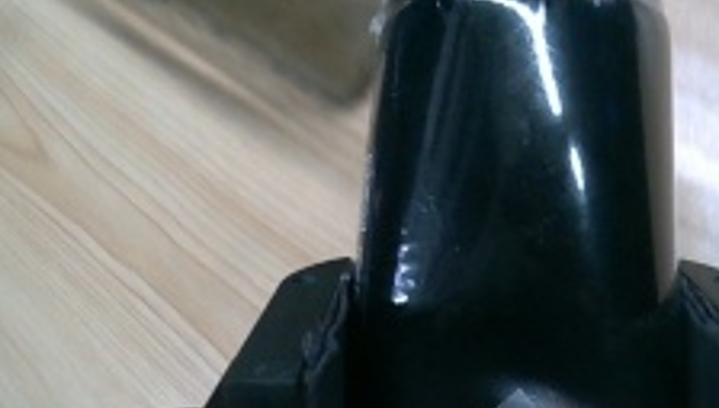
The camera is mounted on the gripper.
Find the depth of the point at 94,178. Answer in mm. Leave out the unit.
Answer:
261
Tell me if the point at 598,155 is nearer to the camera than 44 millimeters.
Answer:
Nope.
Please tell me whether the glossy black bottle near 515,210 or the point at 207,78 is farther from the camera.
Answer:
point at 207,78
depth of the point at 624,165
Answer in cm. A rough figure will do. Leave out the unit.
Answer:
8
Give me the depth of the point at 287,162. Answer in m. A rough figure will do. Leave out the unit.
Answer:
0.22
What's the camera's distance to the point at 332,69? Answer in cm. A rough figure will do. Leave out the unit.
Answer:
22
